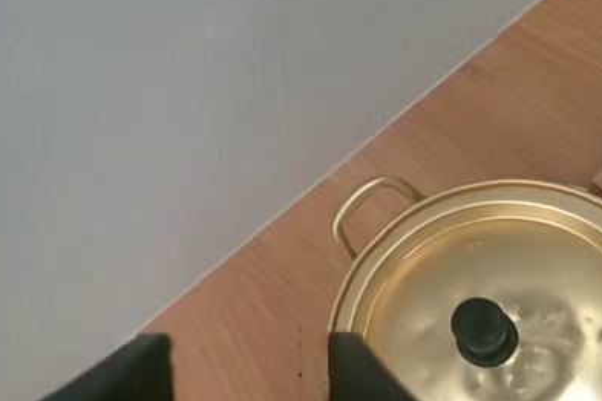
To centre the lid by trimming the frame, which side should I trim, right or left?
left
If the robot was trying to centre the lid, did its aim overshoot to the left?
yes
